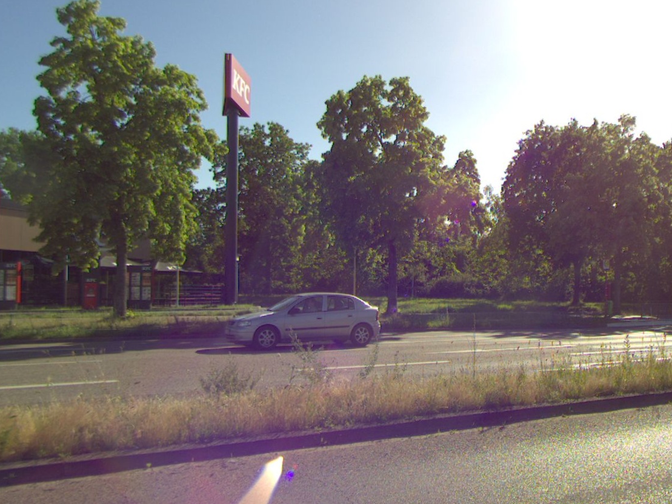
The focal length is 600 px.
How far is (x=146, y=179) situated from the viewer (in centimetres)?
2138

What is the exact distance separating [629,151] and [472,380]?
34.4 m

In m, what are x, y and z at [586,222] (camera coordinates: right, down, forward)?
(14.67, -1.69, 33.43)

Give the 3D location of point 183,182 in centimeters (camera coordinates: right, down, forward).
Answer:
(-556, -246, 2325)

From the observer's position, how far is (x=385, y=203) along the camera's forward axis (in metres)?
26.8

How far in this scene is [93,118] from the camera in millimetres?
23267

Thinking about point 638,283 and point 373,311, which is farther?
point 638,283

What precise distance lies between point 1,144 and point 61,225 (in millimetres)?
48140

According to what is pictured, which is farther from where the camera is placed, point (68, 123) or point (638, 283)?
point (638, 283)

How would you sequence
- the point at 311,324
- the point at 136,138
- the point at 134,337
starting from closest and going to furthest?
the point at 311,324
the point at 134,337
the point at 136,138

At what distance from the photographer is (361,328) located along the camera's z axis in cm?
1618

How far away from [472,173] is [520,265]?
22.5 metres

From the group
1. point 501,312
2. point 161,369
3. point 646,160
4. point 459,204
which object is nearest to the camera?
point 161,369

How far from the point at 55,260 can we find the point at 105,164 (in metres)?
4.31

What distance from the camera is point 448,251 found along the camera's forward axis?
54.8 meters

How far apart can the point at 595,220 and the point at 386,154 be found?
1290 centimetres

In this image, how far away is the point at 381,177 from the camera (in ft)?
86.8

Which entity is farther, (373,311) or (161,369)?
(373,311)

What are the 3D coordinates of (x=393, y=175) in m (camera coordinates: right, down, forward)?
(2.60, -3.25, 26.41)

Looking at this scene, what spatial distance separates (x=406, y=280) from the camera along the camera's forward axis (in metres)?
55.4

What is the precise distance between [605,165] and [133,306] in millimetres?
27784

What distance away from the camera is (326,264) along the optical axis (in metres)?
55.8

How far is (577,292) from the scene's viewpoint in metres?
43.6
